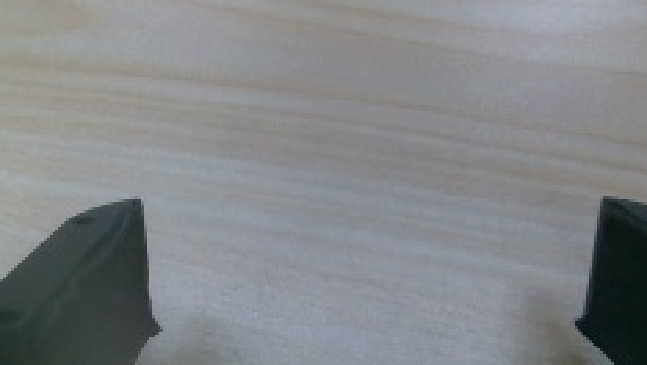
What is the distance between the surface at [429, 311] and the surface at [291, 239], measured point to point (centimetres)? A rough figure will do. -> Approximately 3 centimetres.
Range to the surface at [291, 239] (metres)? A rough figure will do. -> Approximately 0.12 metres.
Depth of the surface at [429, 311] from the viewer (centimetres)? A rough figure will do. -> Roughly 11 centimetres from the viewpoint.
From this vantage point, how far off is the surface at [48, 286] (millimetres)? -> Maybe 68 millimetres.
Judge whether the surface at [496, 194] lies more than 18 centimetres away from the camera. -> No
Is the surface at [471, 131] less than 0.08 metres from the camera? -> No
